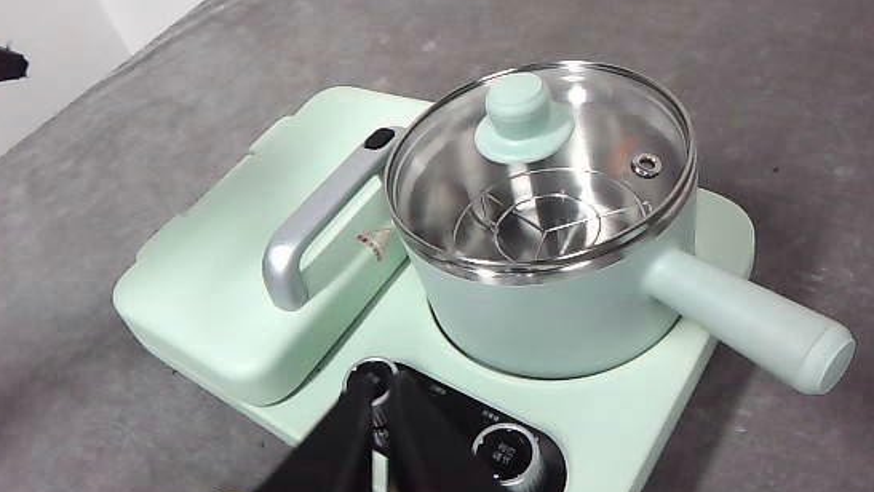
Prompt: how far do the fingers have to go forward to get to the steamer seen at [556, 280]
(Unit: m)
Response: 0.191 m

Prompt: In the left-right direction, how far is the steamer seen at [556, 280] from the fingers? (Unit: m)
Response: right 0.081 m

